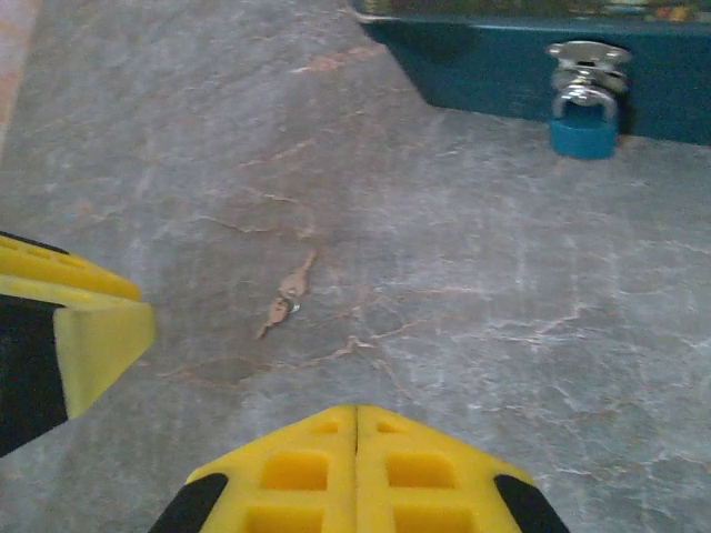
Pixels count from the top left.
Is the hasp near (589, 53) nearer than 20 cm to the camera or not? Answer: Yes
Who's farther from the camera here, point (363, 171) or point (400, 435)? Answer: point (363, 171)
From the camera's point of view, is point (98, 340) more than 30 cm away? Answer: No
I need to know which is nearer the camera, point (270, 373) or point (332, 448). Answer: point (332, 448)
Not the pixel distance, the real one: how far is the hasp near (589, 53) from point (270, 373) in cm? Answer: 20.8
